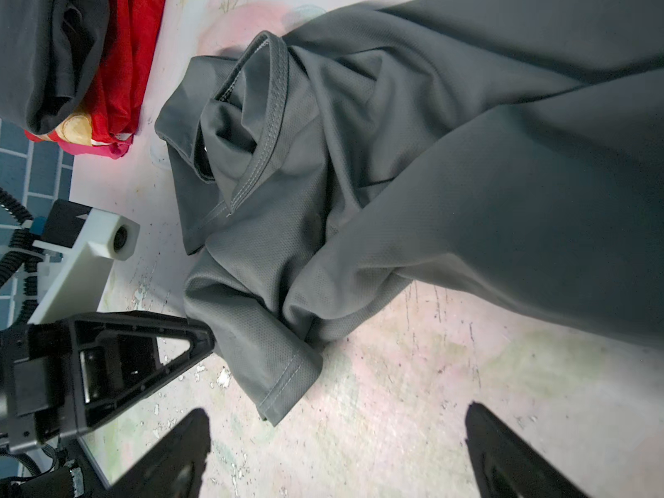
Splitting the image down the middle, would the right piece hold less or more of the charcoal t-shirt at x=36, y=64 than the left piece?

Less

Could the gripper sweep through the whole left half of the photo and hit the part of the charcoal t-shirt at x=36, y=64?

Yes

